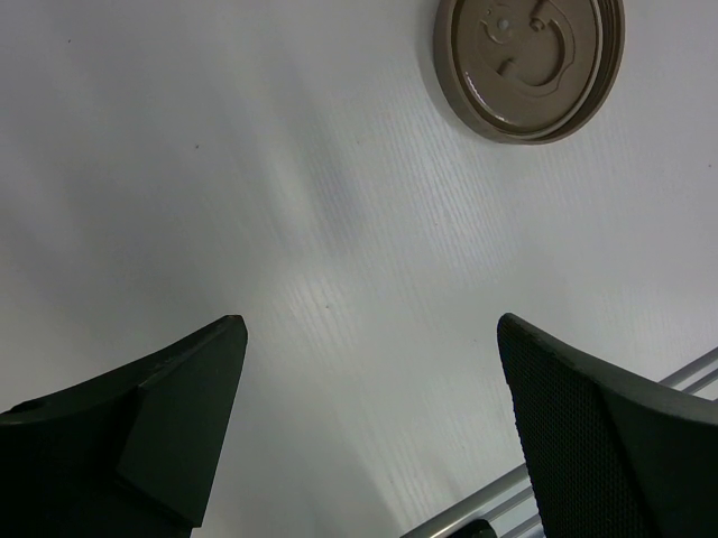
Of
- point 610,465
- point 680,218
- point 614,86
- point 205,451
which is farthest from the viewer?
point 680,218

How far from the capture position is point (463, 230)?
27.5 cm

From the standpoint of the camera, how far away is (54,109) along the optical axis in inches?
7.92

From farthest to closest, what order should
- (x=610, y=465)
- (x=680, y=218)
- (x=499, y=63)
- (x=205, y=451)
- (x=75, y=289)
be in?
(x=680, y=218) → (x=499, y=63) → (x=75, y=289) → (x=205, y=451) → (x=610, y=465)

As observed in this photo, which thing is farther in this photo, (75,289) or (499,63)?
(499,63)

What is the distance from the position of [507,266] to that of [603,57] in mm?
139

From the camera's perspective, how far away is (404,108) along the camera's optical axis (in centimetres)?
24.7

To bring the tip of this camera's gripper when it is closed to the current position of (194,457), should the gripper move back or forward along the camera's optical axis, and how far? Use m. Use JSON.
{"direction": "back", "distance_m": 0.040}

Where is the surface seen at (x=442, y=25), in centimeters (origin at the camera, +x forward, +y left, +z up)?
(23.4, -4.2, 13.2)

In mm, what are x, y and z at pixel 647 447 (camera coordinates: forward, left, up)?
(67, -44, -28)

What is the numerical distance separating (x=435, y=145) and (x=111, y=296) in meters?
0.20

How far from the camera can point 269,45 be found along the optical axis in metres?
0.22

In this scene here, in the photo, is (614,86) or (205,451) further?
(614,86)

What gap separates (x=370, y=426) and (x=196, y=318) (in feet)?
0.43

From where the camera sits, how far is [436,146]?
258 millimetres

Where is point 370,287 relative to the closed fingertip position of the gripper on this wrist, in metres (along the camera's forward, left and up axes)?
(0.117, -0.003, 0.008)

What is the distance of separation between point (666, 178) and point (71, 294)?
0.39m

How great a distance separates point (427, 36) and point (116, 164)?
0.18 m

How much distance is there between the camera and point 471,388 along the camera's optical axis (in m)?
0.30

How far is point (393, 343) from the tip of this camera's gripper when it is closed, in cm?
13.4

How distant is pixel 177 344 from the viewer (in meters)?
0.11

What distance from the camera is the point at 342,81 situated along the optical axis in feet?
0.77

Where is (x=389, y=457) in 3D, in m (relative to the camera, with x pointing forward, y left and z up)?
(0.299, -0.017, -0.129)

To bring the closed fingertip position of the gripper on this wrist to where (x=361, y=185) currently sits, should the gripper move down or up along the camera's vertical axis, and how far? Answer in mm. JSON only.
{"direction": "up", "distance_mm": 67}

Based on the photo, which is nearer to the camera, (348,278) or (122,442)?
(122,442)

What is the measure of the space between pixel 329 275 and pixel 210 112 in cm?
10.7

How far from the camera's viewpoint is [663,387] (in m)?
0.08
